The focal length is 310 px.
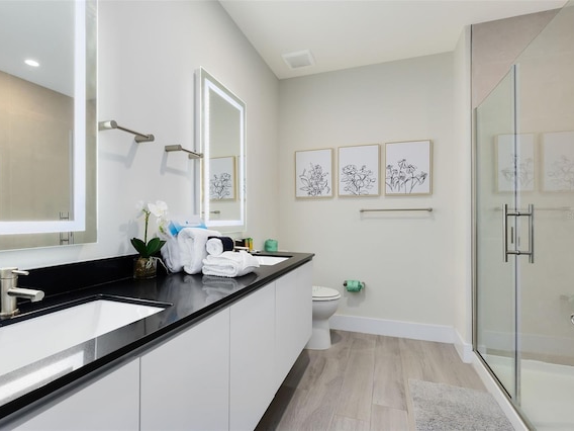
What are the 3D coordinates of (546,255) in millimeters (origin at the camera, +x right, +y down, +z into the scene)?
(1228, 190, 1494)

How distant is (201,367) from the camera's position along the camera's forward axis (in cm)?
90

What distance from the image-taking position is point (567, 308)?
1343 millimetres

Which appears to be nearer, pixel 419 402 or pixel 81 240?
pixel 81 240

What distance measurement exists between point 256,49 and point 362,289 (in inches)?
91.6

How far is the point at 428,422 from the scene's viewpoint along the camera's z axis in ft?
5.39

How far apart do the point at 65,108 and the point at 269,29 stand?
1759mm

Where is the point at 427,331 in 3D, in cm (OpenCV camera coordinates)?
(123, 101, 273)

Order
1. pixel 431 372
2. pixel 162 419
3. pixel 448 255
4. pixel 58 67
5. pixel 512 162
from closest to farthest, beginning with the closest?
pixel 162 419, pixel 58 67, pixel 512 162, pixel 431 372, pixel 448 255

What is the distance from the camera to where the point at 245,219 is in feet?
7.76

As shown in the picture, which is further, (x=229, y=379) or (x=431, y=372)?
(x=431, y=372)

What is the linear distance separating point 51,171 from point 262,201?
184cm

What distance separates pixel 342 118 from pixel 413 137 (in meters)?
0.68

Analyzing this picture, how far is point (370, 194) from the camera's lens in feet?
9.43

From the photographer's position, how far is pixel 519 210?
5.61 feet

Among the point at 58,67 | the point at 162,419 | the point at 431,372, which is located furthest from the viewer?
the point at 431,372

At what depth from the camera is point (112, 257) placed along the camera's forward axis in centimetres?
123

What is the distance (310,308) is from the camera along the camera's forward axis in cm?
215

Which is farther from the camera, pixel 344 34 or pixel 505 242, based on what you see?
pixel 344 34

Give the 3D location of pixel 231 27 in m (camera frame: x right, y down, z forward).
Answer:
(-0.40, -1.35, 2.22)

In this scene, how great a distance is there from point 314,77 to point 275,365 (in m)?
2.66

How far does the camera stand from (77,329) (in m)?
0.93

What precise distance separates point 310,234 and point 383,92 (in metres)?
1.49
